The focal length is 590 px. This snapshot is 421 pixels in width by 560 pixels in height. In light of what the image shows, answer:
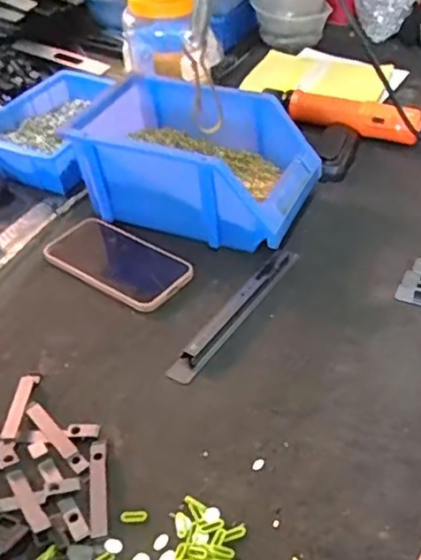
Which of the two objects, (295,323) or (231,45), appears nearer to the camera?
(295,323)

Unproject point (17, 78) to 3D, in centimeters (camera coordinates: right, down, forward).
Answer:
(-27.0, -28.4, 94.5)

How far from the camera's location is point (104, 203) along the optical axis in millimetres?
713

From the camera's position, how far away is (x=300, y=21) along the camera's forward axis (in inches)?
37.96

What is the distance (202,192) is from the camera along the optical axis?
63.9 cm

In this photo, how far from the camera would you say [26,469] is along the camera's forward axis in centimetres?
48.9

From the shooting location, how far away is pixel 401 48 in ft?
3.364

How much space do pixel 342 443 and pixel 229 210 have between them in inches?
10.81

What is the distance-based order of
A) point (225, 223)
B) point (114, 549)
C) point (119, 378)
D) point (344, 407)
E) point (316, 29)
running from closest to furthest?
point (114, 549)
point (344, 407)
point (119, 378)
point (225, 223)
point (316, 29)

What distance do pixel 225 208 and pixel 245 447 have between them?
0.258 metres

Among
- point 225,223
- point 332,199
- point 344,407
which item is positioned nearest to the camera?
point 344,407

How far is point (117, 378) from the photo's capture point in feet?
1.820

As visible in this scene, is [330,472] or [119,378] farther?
[119,378]

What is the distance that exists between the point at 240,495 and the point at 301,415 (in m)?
0.089

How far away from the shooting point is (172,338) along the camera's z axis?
1.901 feet

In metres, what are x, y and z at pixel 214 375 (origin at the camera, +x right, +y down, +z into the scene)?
(0.004, 0.089, 0.543)

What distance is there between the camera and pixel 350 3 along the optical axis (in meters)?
1.029

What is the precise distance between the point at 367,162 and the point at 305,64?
0.293 m

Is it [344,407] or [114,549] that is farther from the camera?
[344,407]

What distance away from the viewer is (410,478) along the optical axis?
438mm

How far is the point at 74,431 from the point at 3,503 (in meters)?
0.075

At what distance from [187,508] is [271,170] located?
41.9 cm

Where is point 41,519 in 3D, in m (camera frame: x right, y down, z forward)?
(-0.123, 0.177, 0.441)
